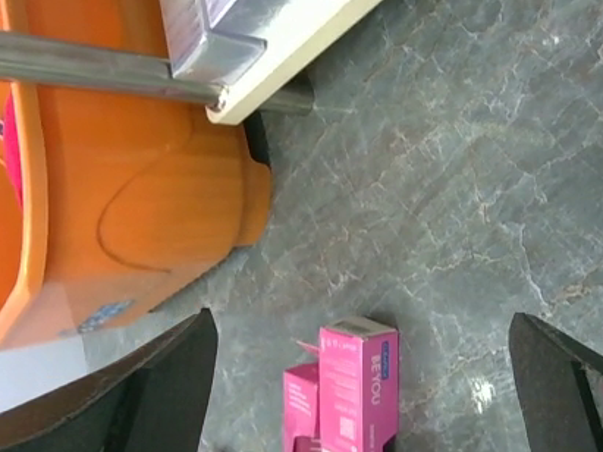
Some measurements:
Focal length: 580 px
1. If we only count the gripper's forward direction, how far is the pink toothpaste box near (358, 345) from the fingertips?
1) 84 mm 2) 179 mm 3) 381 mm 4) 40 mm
1
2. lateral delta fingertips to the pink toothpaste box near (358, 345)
4 mm left
